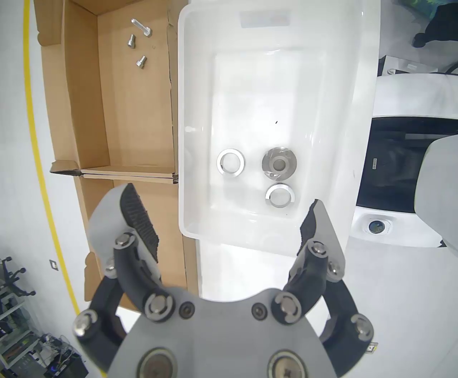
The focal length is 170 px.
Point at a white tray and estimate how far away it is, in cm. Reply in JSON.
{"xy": [186, 107], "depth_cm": 22.5}
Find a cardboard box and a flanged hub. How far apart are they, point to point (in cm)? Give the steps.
Cardboard box: at (72, 107), depth ≈ 30.1 cm
Flanged hub: at (279, 164), depth ≈ 27.2 cm
Gap across the image ≈ 38.9 cm
Depth gap = 30.1 − 27.2 = 2.9 cm
Distance = √(gap across the image² + depth gap²) = √(38.9² + 2.9²) = 39.0 cm
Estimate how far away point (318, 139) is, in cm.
26.8
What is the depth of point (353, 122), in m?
0.249
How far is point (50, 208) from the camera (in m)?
1.581
